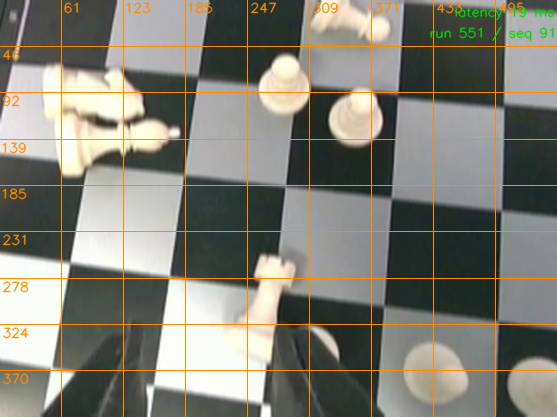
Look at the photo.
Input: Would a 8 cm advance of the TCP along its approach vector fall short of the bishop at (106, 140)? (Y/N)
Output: Y
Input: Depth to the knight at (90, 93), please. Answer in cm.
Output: 20.2 cm
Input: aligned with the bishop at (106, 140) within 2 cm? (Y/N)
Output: N
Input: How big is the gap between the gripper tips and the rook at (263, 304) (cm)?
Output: 8.8 cm
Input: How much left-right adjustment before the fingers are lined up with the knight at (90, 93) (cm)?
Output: left: 3.6 cm
